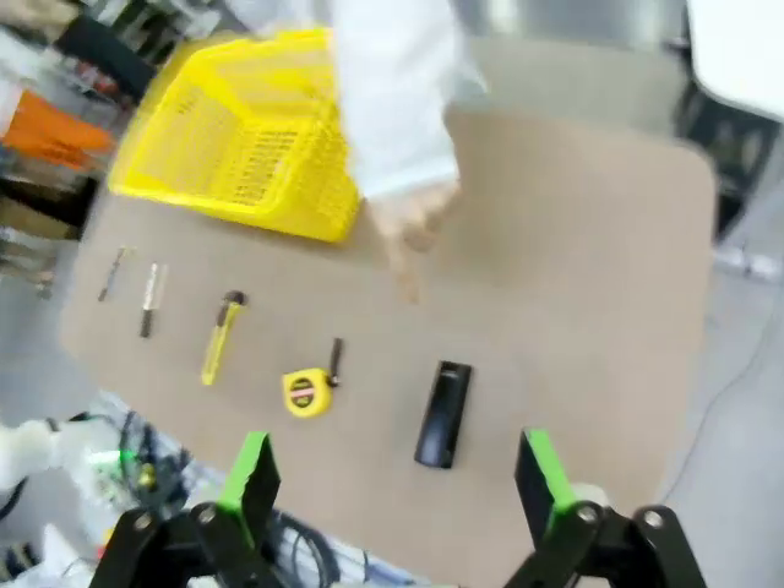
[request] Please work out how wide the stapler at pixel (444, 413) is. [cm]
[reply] Something like 3.8cm.
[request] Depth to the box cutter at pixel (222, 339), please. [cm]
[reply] I'd estimate 62.6cm.
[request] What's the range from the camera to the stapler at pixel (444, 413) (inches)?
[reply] Its depth is about 17.8in.
